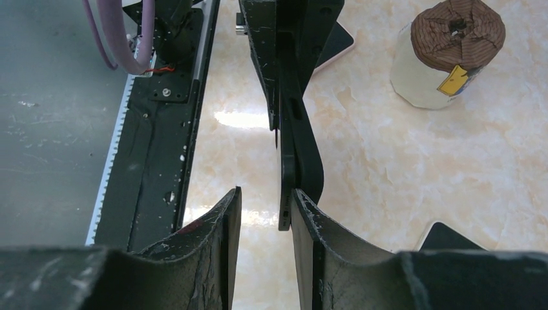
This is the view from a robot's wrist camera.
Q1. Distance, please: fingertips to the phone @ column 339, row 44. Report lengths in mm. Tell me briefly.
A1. About 424 mm.

